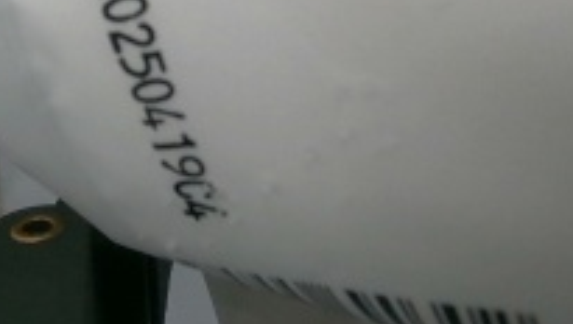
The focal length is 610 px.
Input: In this picture, how far from the camera is the spot at pixel (x=236, y=23)? A rough figure will do.
Output: The depth is 53 millimetres.
Input: Please tell me the depth of the spot at pixel (x=420, y=23) as seen from the camera. A rough figure will do.
Output: Maybe 50 millimetres.
Input: Need the farther of the spot at pixel (x=490, y=48) and the spot at pixel (x=46, y=289) from the camera.
Output: The more distant is the spot at pixel (x=46, y=289).
Input: I'd like the distance from the camera to the spot at pixel (x=395, y=210). A rough figure will do.
Output: I'd say 58 millimetres.
